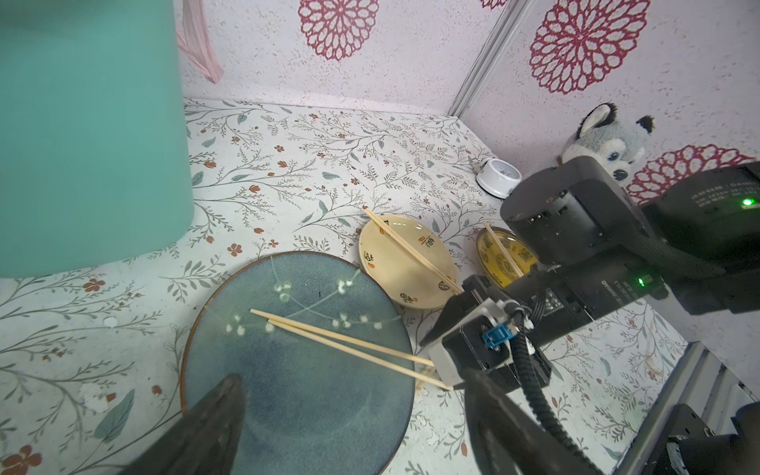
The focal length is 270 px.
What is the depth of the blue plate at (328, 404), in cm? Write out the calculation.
Physical size: about 16.8 cm
Edge pixels: (183, 363), (373, 363)
Size in the image = 373 - 183 = 190 px
Distance = focal length * physical size / size in the image = 270 * 16.8 / 190 = 23.9 cm
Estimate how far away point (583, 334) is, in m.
0.42
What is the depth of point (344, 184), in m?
0.45
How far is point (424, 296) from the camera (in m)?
0.36
